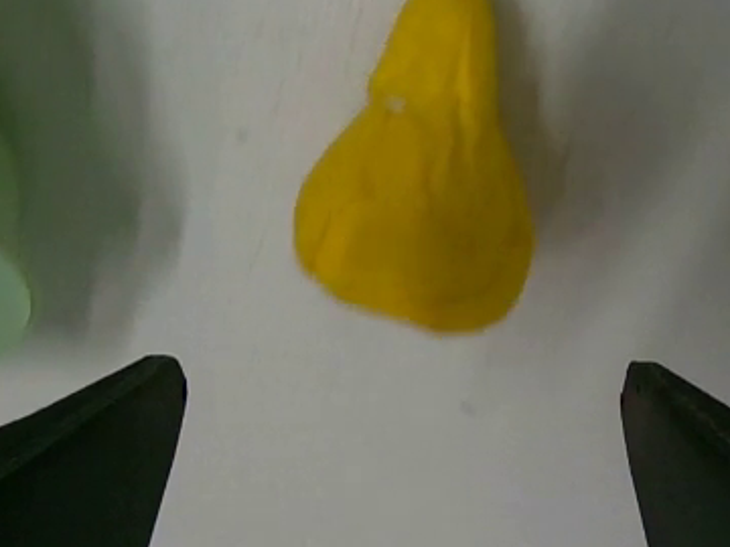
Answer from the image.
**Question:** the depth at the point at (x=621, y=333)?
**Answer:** Depth: 0.241 metres.

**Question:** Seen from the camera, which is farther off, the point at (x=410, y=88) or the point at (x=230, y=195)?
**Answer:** The point at (x=230, y=195) is the more distant one.

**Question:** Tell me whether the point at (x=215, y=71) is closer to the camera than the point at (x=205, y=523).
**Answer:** yes

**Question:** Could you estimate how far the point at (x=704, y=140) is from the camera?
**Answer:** It's about 0.201 metres away.

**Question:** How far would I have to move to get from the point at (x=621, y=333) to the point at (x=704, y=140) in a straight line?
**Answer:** It's about 0.067 metres.

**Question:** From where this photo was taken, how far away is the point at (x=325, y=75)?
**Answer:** Close to 0.230 metres.

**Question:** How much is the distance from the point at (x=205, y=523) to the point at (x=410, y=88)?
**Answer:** About 0.265 metres apart.

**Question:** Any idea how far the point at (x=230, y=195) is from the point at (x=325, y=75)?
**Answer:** 0.058 metres

